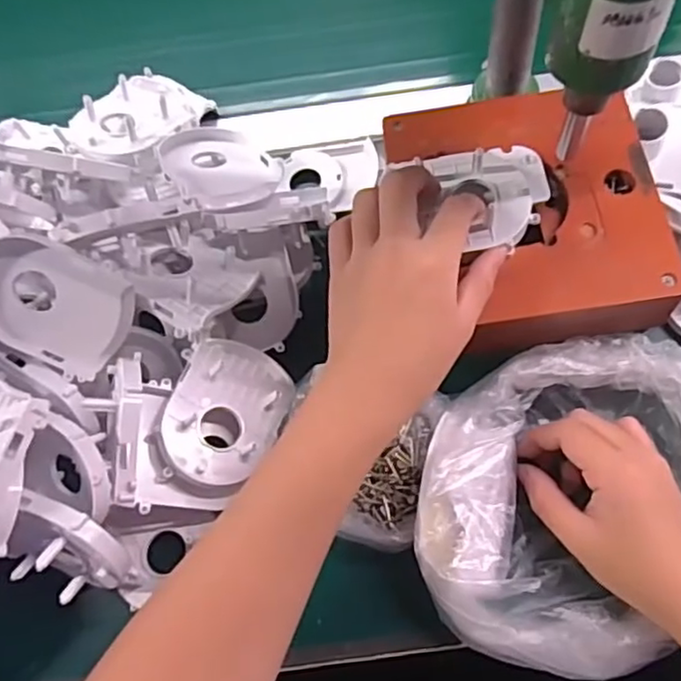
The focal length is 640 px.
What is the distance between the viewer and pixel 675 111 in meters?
0.43

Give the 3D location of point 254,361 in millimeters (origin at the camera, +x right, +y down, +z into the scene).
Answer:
(-51, 13, 395)

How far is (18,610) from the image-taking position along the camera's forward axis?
37.2 centimetres

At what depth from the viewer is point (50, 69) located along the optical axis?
39.55 inches

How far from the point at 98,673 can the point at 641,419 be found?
1.031 ft

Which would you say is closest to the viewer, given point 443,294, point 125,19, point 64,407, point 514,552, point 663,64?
point 443,294

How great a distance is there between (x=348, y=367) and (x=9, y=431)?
169 millimetres

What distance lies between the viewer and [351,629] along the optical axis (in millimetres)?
357

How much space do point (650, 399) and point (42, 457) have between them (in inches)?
13.49

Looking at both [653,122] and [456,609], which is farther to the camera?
[653,122]

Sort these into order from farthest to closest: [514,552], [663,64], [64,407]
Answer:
[663,64], [64,407], [514,552]

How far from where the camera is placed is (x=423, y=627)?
354 millimetres

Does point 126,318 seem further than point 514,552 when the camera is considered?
Yes

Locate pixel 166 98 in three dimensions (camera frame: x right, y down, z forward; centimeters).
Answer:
(-12.3, -17.4, 47.8)

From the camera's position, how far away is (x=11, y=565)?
36.7 centimetres

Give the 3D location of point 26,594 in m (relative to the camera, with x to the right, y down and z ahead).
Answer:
(-0.173, 0.141, 0.370)

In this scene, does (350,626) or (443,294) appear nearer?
(443,294)

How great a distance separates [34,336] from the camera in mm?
377

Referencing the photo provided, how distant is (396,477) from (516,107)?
235 mm

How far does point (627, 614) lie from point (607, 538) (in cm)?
4.9

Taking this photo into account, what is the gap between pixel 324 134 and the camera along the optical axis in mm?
480

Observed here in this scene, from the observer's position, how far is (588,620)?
0.32 m

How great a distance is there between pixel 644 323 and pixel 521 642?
190mm
